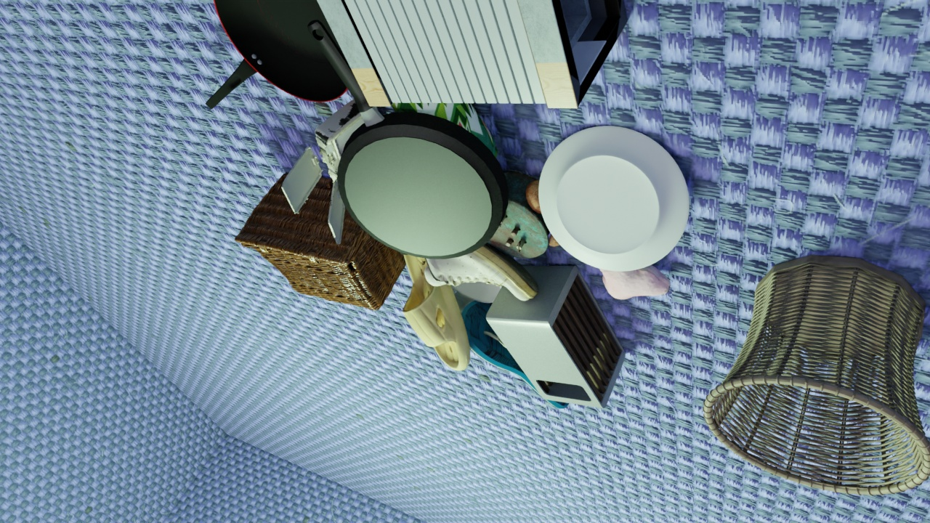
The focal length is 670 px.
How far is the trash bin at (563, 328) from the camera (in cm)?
108.5
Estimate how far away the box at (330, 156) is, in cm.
94.3
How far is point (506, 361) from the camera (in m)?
1.157
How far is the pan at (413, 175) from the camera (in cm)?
82.5
